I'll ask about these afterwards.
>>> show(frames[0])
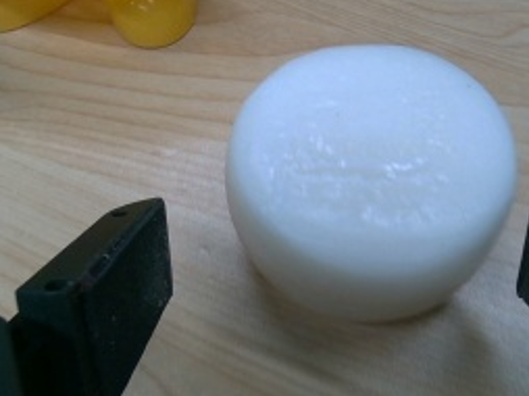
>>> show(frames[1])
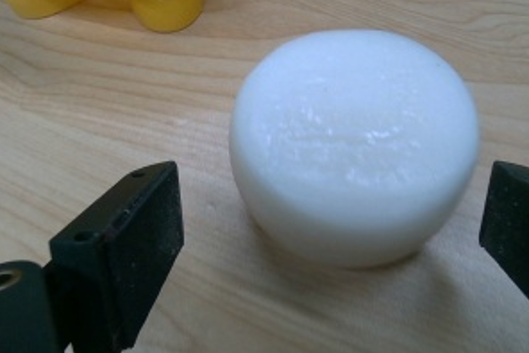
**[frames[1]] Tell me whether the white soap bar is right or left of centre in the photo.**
right

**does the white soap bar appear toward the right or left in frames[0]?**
right

